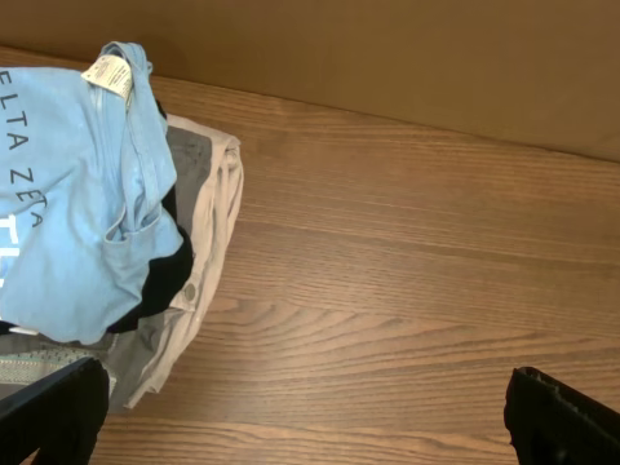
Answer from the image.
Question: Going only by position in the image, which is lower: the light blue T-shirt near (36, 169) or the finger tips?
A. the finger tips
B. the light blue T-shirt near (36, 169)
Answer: A

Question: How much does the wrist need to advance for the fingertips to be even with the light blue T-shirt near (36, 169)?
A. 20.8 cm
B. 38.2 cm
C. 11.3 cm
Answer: A

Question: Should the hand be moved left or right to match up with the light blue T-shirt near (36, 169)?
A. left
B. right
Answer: A

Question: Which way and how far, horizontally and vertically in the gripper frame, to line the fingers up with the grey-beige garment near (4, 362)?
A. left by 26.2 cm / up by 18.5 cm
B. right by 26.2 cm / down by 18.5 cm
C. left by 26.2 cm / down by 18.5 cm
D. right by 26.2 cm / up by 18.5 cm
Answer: C

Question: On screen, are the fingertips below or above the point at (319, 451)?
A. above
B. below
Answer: A

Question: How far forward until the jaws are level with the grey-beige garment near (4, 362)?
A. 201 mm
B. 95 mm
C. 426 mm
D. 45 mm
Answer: A

